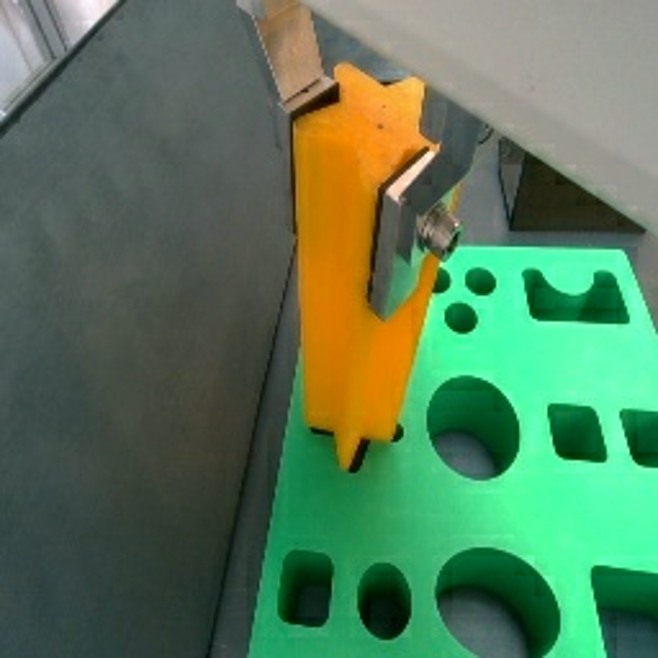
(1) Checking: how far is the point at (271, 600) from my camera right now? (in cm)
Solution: About 20.3 centimetres.
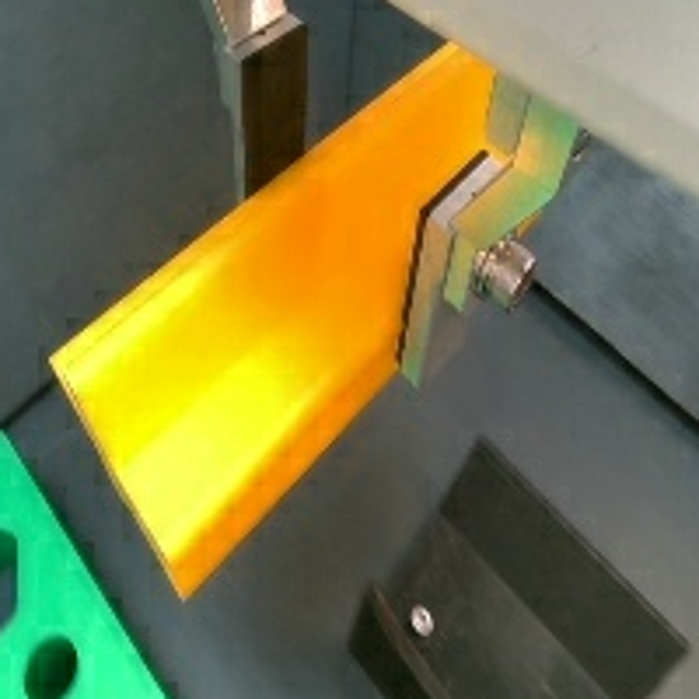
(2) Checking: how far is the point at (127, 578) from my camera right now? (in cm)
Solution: About 28.2 centimetres.
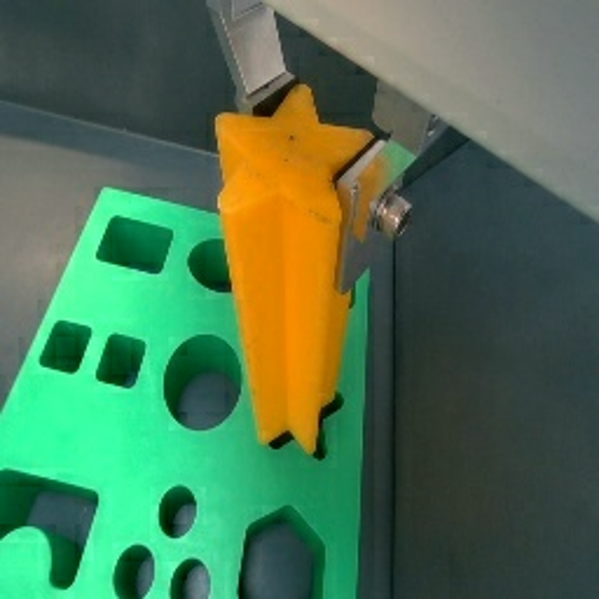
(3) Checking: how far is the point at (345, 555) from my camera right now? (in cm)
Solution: About 21.6 centimetres.
